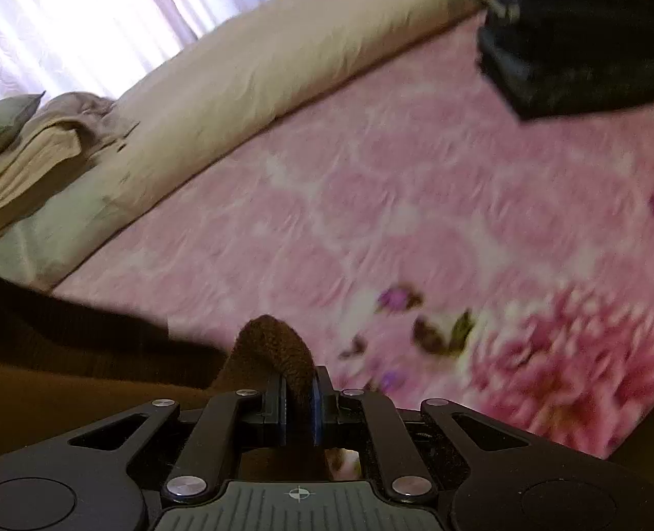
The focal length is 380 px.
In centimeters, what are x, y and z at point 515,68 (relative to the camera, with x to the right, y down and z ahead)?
(29.4, -30.8, 48.0)

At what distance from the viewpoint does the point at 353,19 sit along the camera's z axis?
712mm

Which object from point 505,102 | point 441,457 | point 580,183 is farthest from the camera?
point 505,102

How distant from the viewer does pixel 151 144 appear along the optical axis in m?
0.721

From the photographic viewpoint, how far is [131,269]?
68.6cm

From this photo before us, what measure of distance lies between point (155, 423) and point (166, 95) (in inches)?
40.48

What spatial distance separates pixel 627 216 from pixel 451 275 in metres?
0.249

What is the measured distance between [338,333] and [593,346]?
288 millimetres

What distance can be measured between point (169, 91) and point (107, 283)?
1.827 feet

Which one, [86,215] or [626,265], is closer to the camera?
[626,265]

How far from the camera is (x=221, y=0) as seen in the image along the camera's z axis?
1.563 meters

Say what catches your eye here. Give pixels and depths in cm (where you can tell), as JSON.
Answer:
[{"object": "brown knitted garment", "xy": [17, 354]}, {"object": "pink bed cover", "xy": [403, 195], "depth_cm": 51.9}]

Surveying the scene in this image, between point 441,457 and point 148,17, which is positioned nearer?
point 441,457

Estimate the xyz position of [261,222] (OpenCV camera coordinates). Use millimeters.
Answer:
(-105, -70, 604)

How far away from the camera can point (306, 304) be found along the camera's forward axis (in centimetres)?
47.8

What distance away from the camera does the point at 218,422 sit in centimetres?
7.6

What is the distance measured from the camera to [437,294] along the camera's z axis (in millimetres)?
414

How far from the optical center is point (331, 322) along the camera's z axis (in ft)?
1.476
